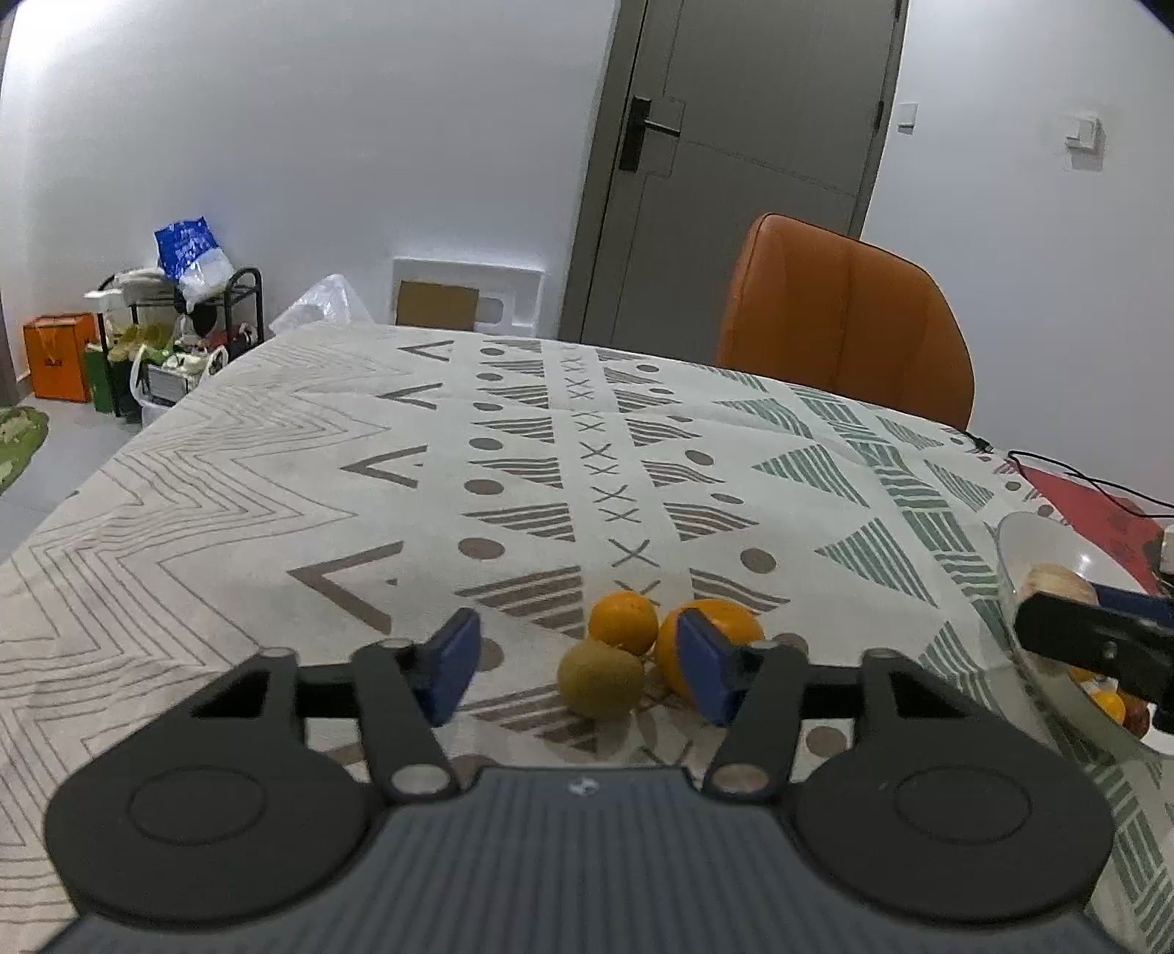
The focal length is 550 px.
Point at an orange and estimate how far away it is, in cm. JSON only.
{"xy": [621, 621], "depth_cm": 18.3}
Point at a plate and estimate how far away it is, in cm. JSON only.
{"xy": [1025, 538], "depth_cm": 26.1}
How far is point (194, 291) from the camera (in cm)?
123.1
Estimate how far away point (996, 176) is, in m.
0.84
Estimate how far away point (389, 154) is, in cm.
128.2
